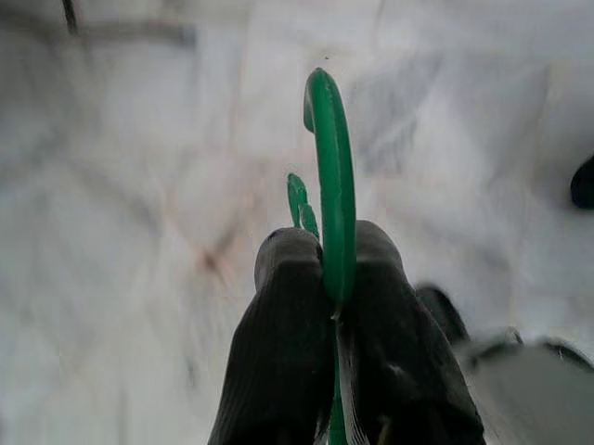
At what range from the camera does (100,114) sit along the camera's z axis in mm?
874

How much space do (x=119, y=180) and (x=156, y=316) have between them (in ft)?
1.038

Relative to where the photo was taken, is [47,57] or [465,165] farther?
[47,57]

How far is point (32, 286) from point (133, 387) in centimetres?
34.4

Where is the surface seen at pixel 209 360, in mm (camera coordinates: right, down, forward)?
(-175, 271, 740)

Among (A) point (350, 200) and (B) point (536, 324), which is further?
(B) point (536, 324)

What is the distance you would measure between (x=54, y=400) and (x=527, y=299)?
98.4 cm

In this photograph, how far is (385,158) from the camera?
0.693m

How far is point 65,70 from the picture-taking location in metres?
0.915

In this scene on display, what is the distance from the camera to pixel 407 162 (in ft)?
2.238

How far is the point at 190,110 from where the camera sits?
82.5 cm

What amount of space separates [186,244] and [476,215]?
56.1 centimetres

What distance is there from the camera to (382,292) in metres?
0.063

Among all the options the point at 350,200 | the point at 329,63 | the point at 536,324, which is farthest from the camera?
the point at 329,63

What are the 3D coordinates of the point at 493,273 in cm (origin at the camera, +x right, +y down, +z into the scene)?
(32.3, 8.4, 61.7)

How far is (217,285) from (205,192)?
0.640ft

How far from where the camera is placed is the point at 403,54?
715 millimetres

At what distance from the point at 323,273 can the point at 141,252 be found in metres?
0.824

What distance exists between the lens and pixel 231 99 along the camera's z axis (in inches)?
31.68

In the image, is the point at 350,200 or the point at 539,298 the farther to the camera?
the point at 539,298

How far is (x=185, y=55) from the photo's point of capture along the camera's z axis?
848mm

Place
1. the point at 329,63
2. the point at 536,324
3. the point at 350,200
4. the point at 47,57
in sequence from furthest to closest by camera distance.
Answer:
1. the point at 47,57
2. the point at 329,63
3. the point at 536,324
4. the point at 350,200

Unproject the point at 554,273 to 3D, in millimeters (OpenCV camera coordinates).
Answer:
(410, 81, 595)
